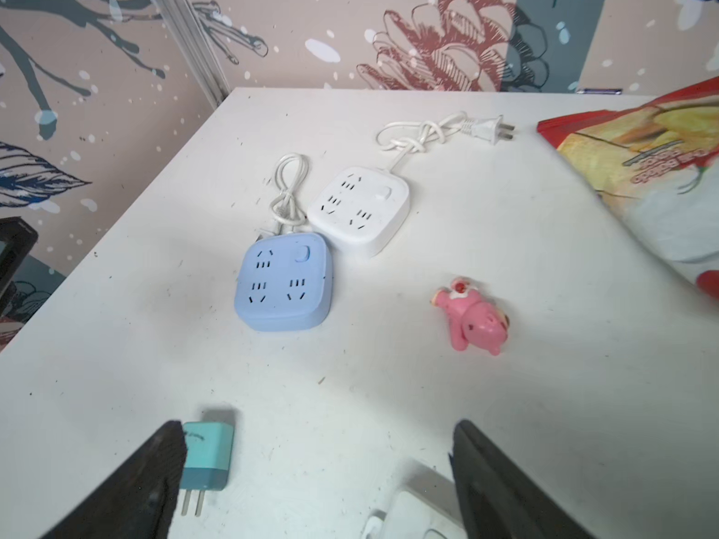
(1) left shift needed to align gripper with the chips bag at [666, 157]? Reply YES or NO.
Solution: NO
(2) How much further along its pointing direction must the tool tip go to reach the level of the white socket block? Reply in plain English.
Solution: Around 259 millimetres to go.
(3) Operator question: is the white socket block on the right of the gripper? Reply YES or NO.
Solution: YES
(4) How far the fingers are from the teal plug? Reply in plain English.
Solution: Looks like 207 millimetres.
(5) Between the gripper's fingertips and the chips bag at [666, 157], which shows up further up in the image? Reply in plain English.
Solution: In the image, the chips bag at [666, 157] appears further up.
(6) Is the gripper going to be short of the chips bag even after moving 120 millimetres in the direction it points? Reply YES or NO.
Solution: YES
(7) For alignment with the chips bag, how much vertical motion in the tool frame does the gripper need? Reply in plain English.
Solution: Around 44 millimetres up, I think.
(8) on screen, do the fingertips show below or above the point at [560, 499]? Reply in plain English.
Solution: In the photo, the fingertips are above the point at [560, 499].
